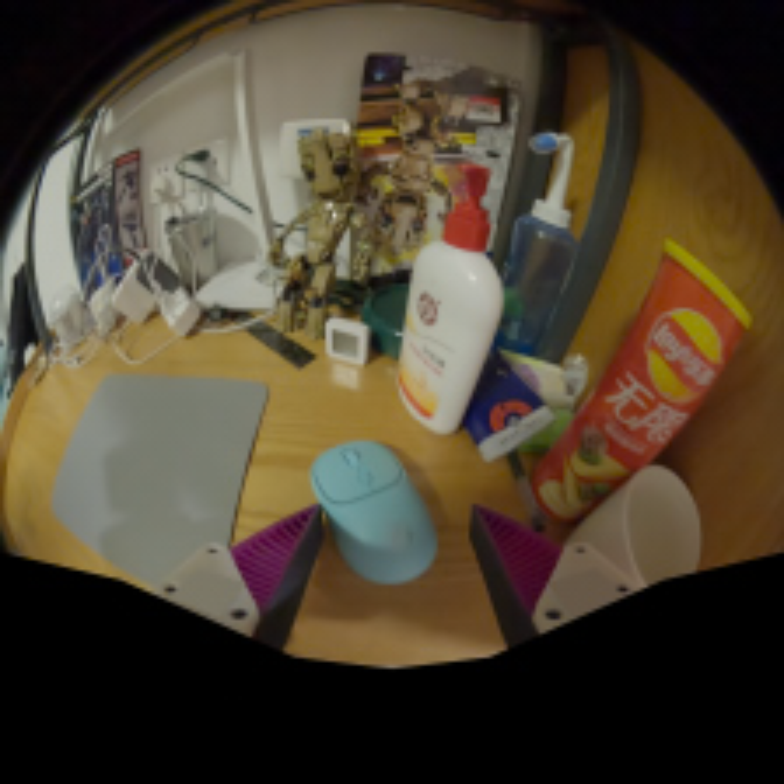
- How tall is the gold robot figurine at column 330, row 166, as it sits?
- It stands 21.6 centimeters high.
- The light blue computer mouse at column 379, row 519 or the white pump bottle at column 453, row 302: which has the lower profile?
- The light blue computer mouse is less tall.
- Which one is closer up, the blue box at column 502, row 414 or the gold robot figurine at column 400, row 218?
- It's the blue box.
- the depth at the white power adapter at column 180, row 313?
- The camera is 29.7 centimeters from the white power adapter at column 180, row 313.
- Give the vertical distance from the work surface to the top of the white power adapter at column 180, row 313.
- Its top is 4.9 centimeters up.
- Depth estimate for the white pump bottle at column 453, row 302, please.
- It's 17.4 centimeters away.
